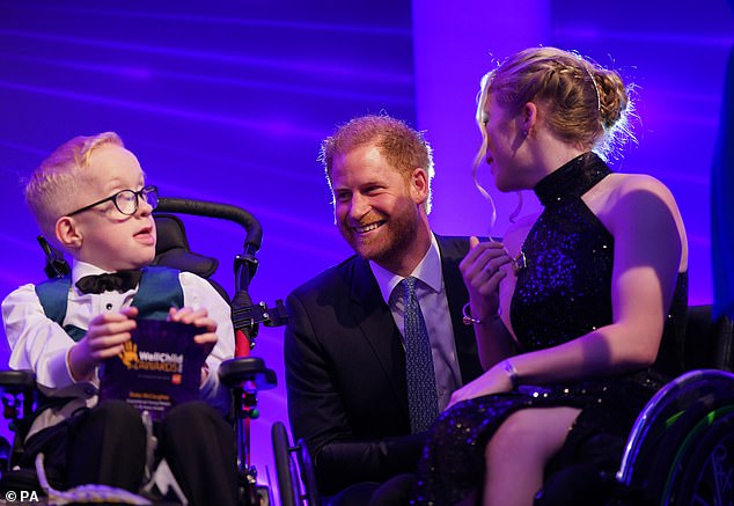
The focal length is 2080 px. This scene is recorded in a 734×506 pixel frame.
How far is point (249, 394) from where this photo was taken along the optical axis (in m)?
4.99

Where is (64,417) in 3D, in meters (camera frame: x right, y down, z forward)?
(-0.74, 0.40, 5.07)

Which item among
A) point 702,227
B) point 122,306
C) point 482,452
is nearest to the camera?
point 482,452

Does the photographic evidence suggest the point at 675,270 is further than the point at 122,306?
No

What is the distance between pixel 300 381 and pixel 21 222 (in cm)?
381

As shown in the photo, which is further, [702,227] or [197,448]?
[702,227]

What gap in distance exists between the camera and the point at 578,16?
31.7 feet

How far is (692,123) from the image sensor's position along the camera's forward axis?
9102 mm

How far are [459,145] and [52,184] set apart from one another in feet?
12.4

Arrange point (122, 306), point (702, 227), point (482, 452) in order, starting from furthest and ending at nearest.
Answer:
point (702, 227) > point (122, 306) > point (482, 452)

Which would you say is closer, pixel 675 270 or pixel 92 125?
pixel 675 270

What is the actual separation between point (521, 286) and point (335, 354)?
2.91 feet

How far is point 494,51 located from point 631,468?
528 centimetres

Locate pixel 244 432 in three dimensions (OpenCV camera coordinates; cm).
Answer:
(-30, 45, 518)

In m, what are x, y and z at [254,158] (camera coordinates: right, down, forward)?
(-0.54, -0.46, 10.01)

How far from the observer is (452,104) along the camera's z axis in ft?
30.2

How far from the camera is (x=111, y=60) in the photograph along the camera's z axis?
32.1 feet

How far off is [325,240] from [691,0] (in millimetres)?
2090

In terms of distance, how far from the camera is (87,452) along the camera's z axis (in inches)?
169

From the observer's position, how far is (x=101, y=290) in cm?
548

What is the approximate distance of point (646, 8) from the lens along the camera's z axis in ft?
30.9

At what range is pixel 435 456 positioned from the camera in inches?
171

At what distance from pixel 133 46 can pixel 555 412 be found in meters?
5.87
